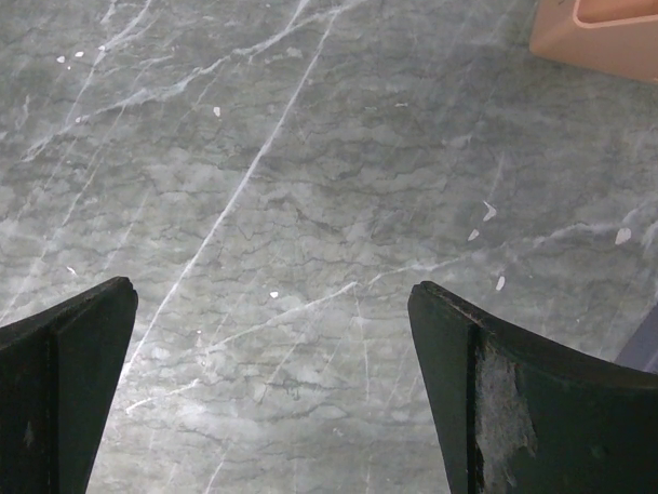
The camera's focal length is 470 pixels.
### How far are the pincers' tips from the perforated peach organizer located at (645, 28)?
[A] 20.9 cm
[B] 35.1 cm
A

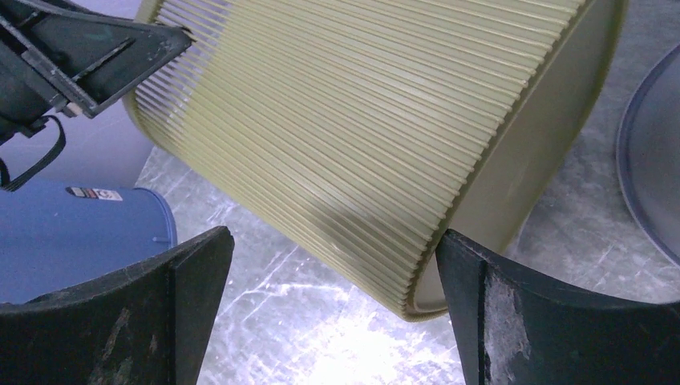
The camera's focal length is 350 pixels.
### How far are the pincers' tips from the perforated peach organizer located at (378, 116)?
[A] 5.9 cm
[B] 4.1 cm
A

